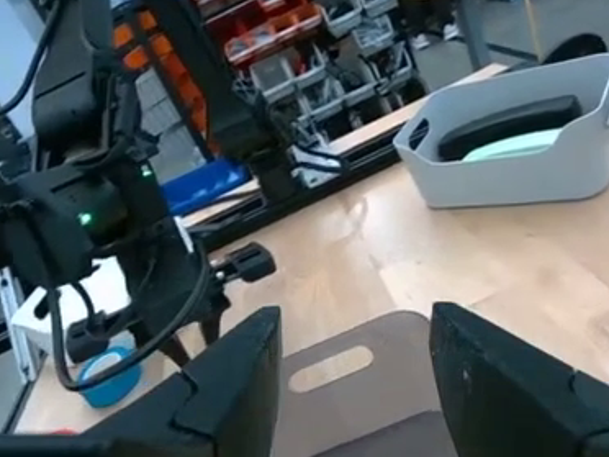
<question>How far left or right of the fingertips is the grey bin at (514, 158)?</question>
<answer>0.177 metres right.</answer>
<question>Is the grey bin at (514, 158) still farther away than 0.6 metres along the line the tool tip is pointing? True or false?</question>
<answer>False.</answer>
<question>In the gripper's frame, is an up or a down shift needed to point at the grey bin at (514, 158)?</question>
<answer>Down.</answer>
